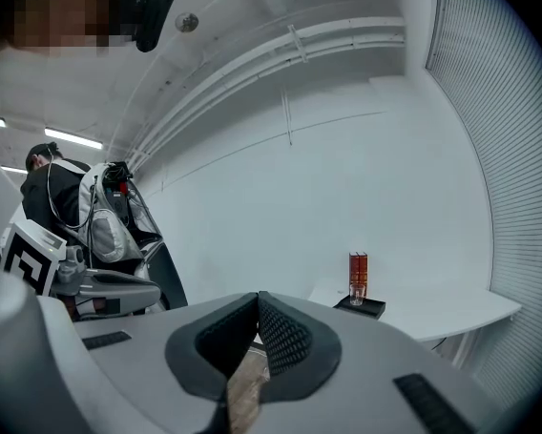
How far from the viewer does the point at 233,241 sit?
139.4 cm

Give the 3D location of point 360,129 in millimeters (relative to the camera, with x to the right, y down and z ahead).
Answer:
(754, -731, 1020)

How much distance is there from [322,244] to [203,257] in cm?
129.8

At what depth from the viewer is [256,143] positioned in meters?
1.43

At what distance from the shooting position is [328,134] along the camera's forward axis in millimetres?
1129

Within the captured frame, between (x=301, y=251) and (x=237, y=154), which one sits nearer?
(x=301, y=251)

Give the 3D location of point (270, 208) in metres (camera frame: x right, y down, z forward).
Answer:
(-0.004, -0.076, 1.272)

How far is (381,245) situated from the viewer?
2.910 feet

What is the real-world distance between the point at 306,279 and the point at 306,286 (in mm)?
62

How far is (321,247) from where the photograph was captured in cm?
105.8

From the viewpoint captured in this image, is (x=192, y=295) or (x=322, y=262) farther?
(x=192, y=295)

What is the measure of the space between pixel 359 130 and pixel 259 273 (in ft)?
4.95

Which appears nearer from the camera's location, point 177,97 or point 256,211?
point 256,211

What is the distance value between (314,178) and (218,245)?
1.16 m

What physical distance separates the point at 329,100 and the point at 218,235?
1.77 metres

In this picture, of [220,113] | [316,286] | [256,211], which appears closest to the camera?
[316,286]

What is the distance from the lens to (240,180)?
4.746 feet

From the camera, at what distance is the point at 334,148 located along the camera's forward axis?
1099mm

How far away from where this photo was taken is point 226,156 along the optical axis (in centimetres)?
157.8

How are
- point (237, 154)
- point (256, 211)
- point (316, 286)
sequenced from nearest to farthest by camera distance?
1. point (316, 286)
2. point (256, 211)
3. point (237, 154)

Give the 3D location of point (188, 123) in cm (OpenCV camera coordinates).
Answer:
(-105.8, -124.9, 153.9)

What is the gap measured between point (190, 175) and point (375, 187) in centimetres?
215.1

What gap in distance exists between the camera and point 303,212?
1147 millimetres
